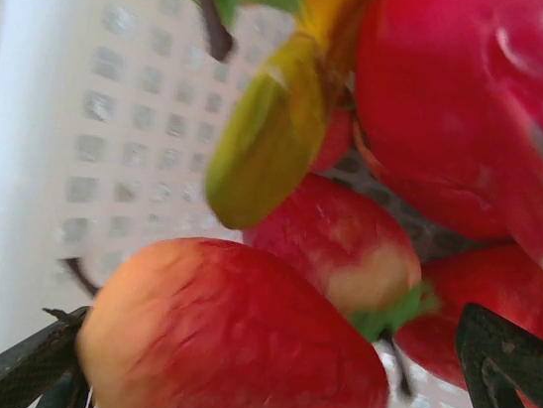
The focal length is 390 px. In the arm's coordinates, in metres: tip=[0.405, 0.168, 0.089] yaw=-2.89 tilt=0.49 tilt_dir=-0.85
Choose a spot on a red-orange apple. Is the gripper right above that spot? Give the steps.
Red-orange apple: at (239, 334)
Spot straight below the gripper: (279, 326)
Error right in the picture ≈ -0.002 m
Error up in the picture ≈ 0.007 m, ignoring height (the point only appears below the landing spot because of the viewpoint)
Picture right, in the arm's axes = (cos(yaw), sin(yaw)) = (cos(-2.89), sin(-2.89)) = (-0.969, -0.249)
Picture up, in the arm's axes = (-sin(yaw), cos(yaw)) = (0.249, -0.969)
Move = error right × picture right + error up × picture up = -0.002 × (-0.969, -0.249) + 0.007 × (0.249, -0.969) = (0.004, -0.006) m
Goal = tip + move = (0.405, 0.168) + (0.004, -0.006) = (0.409, 0.162) m
Distance to move = √(0.004² + (-0.006)²) = 0.007 m
Lined up (within 0.02 m)? 0.007 < 0.02, so yes
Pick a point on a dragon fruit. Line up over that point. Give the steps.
Dragon fruit: at (466, 75)
Spot straight below the gripper: (279, 326)
Error right in the picture ≈ 0.035 m
Error up in the picture ≈ 0.050 m
Picture right, in the arm's axes = (cos(yaw), sin(yaw)) = (cos(-2.89), sin(-2.89)) = (-0.969, -0.249)
Picture up, in the arm's axes = (-sin(yaw), cos(yaw)) = (0.249, -0.969)
Move = error right × picture right + error up × picture up = 0.035 × (-0.969, -0.249) + 0.050 × (0.249, -0.969) = (-0.021, -0.057) m
Goal = tip + move = (0.405, 0.168) + (-0.021, -0.057) = (0.384, 0.111) m
Distance to move = √((-0.021)² + (-0.057)²) = 0.061 m
Lined up before moving (within 0.02 m)? 0.061 ≥ 0.02, so no
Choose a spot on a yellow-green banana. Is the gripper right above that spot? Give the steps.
Yellow-green banana: at (268, 144)
Spot straight below the gripper: (279, 326)
Error right in the picture ≈ 0.001 m
Error up in the picture ≈ 0.043 m
Picture right, in the arm's axes = (cos(yaw), sin(yaw)) = (cos(-2.89), sin(-2.89)) = (-0.969, -0.249)
Picture up, in the arm's axes = (-sin(yaw), cos(yaw)) = (0.249, -0.969)
Move = error right × picture right + error up × picture up = 0.001 × (-0.969, -0.249) + 0.043 × (0.249, -0.969) = (0.010, -0.042) m
Goal = tip + move = (0.405, 0.168) + (0.010, -0.042) = (0.415, 0.126) m
Distance to move = √(0.010² + (-0.042)²) = 0.043 m
Lined up (within 0.02 m)? 0.043 ≥ 0.02, so no
